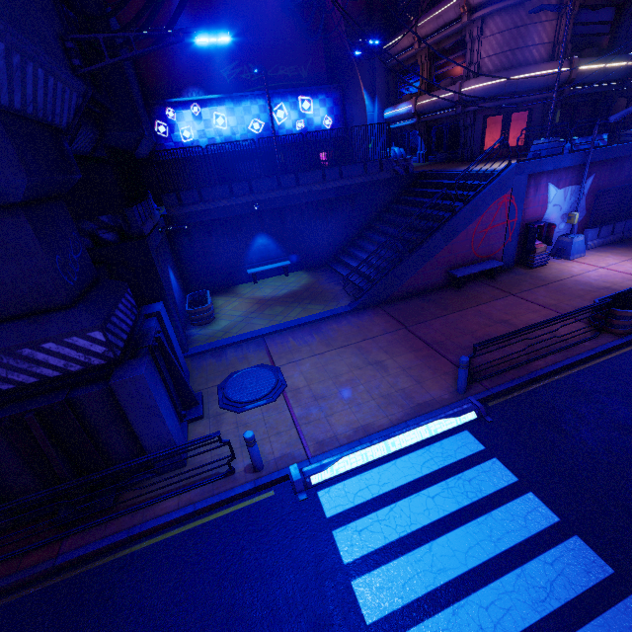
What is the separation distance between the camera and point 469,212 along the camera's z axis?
13.3 metres

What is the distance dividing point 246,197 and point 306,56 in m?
12.1

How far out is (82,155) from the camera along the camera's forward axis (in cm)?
1259

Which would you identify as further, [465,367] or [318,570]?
[465,367]

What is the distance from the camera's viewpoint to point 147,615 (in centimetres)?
510

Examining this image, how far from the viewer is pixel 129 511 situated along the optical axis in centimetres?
650

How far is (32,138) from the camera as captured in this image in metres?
5.43

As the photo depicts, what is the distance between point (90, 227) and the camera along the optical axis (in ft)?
32.7

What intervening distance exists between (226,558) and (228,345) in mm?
7334

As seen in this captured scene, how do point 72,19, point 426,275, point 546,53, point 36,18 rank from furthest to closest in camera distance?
point 546,53, point 426,275, point 72,19, point 36,18

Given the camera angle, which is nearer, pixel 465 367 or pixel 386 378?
pixel 465 367

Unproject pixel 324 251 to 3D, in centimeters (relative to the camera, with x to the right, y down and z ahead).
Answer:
(50, -384, 1875)

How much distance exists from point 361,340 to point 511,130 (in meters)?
19.6

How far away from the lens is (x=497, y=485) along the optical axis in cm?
624

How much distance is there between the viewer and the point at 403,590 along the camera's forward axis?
4.97 meters

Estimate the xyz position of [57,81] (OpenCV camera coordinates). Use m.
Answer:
(-4.68, -4.25, 5.73)

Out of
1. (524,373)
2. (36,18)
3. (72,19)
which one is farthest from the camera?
(72,19)

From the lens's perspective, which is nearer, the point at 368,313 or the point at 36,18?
the point at 36,18

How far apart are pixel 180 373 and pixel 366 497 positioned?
5541mm

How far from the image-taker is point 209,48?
18.9 m

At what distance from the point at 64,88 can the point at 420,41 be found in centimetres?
2607

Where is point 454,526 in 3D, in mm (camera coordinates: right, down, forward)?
(2494, 3789, 5680)

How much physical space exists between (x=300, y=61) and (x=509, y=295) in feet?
64.8
